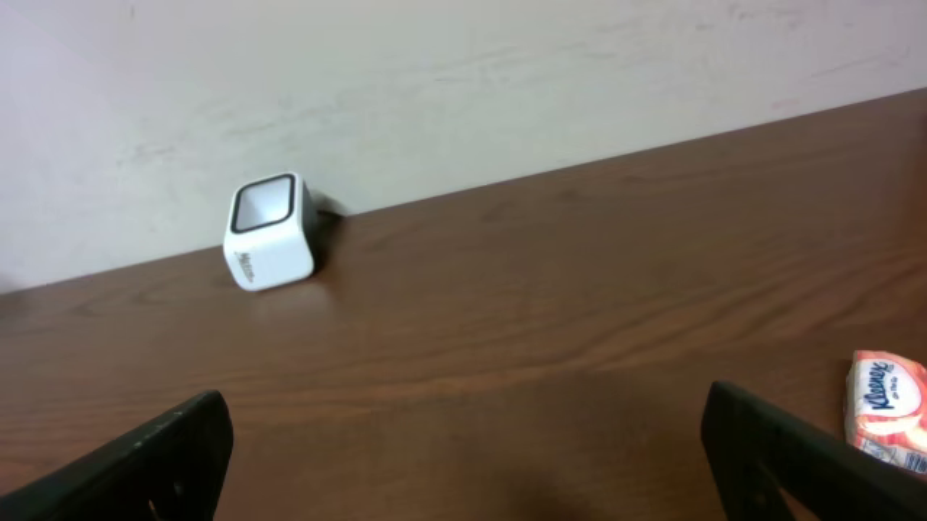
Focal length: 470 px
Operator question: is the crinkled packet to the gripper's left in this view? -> no
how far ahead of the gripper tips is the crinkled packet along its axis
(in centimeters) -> 11.2
